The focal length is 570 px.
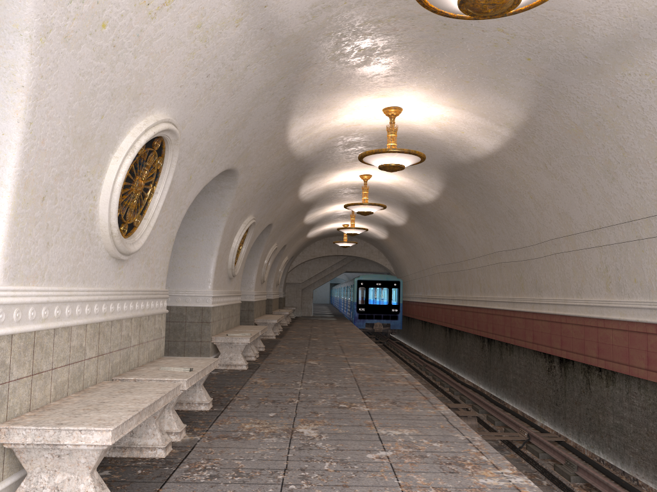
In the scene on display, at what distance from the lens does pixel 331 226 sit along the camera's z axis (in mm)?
23127

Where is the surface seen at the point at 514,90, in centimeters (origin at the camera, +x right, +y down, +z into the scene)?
(225, -190, 690)

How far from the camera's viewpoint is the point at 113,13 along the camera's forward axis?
3.20 metres

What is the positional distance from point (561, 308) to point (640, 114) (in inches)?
164

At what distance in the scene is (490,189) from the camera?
10.4 m

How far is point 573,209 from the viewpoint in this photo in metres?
8.08

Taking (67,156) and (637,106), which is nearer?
(67,156)

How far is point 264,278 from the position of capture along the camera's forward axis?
657 inches

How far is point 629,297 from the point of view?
23.4ft

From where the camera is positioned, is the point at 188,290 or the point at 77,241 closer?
the point at 77,241

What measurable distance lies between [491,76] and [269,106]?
2682mm

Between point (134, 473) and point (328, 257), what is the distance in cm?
2475

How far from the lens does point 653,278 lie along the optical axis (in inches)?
260

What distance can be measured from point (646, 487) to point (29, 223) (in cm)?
717

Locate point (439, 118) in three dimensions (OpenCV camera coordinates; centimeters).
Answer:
(170, -195, 867)

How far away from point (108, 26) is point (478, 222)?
395 inches

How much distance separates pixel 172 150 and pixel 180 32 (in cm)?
122

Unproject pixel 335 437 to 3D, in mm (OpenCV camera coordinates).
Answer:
(63, 1642, 4879)

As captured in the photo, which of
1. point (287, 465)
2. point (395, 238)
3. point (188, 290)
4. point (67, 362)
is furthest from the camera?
point (395, 238)

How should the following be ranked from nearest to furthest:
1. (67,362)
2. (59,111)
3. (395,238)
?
(59,111)
(67,362)
(395,238)

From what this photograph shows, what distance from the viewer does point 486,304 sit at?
13.2 meters

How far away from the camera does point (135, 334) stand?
5212 millimetres

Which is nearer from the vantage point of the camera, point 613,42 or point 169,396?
point 169,396
